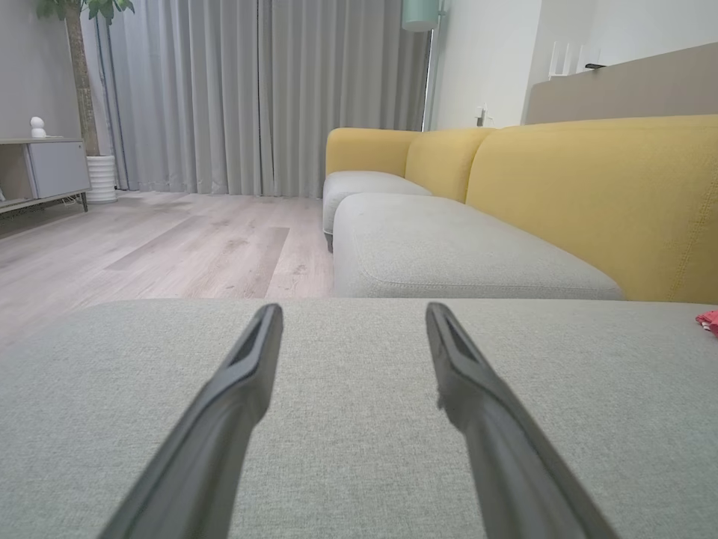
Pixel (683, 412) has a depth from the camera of 11 in.
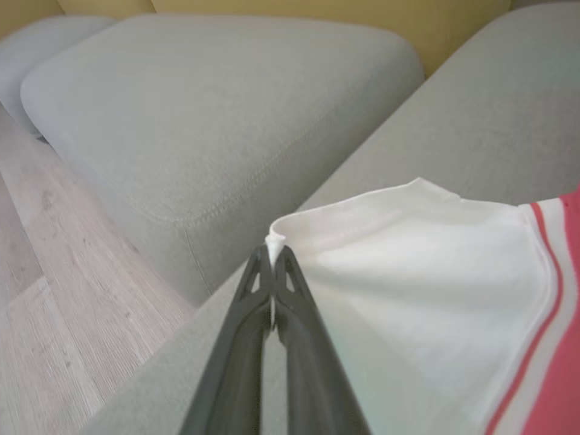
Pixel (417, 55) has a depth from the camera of 23 in.
